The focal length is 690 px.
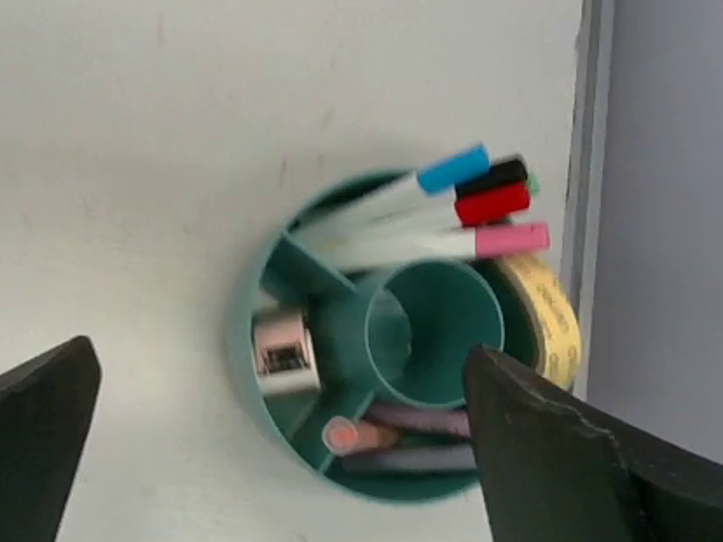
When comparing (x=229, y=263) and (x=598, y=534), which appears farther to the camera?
(x=229, y=263)

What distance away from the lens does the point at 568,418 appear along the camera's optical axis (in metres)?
0.103

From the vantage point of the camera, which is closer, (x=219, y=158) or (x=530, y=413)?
(x=530, y=413)

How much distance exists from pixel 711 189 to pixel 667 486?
0.392 meters

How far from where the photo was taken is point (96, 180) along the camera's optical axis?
1.167 ft

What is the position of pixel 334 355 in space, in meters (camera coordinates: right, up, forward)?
(-0.012, -0.038, 0.303)

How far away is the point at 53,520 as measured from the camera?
12.3 centimetres

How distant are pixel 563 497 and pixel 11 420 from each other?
0.277 feet

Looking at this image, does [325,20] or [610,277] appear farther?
[610,277]

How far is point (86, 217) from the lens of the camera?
0.352 meters

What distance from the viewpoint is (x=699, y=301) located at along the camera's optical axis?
0.415 meters

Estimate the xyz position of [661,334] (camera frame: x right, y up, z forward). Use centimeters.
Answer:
(18.5, -4.0, 43.7)

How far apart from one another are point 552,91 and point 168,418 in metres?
0.319

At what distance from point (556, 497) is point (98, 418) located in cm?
29.7

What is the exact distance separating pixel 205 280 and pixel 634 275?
0.925 ft

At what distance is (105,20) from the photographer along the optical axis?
14.42 inches

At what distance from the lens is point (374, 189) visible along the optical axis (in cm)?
31.8

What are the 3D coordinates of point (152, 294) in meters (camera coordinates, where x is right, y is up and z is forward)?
(-0.112, -0.013, 0.360)

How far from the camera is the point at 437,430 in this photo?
316 millimetres

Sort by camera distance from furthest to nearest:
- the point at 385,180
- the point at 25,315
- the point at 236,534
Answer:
the point at 236,534
the point at 25,315
the point at 385,180

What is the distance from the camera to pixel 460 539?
0.405 meters

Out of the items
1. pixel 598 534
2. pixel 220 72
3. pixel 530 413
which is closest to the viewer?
pixel 598 534

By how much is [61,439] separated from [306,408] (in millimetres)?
190
